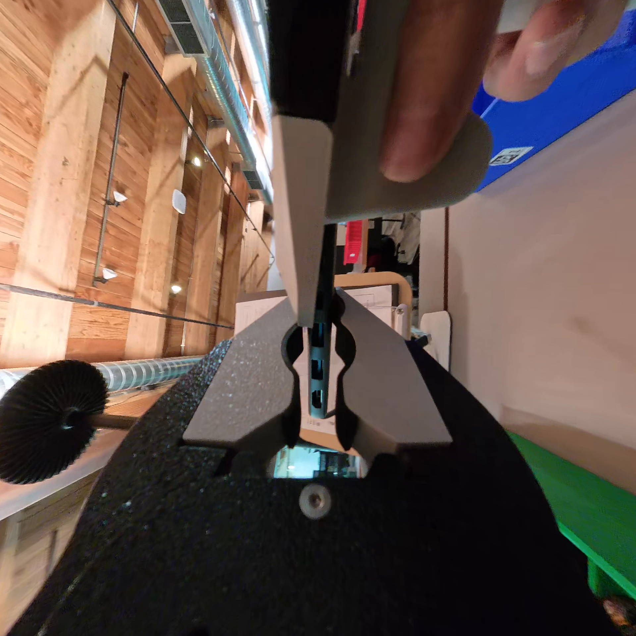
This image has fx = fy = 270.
Q: How far is the blue bin at pixel x=550, y=113 from where the picture was taken?
A: In camera coordinates, the blue bin at pixel x=550, y=113 has a depth of 223 millimeters.
Q: Kindly provide the distance between the blue bin at pixel x=550, y=113 and the surface at x=472, y=527.
A: The segment joining the blue bin at pixel x=550, y=113 and the surface at x=472, y=527 has a length of 320 millimeters.
Q: How far back is the surface at x=556, y=187 relative to the thin black USB hub at pixel x=318, y=378, as seen by the camera?
A: The surface at x=556, y=187 is farther from the camera than the thin black USB hub at pixel x=318, y=378 by 131 millimeters.
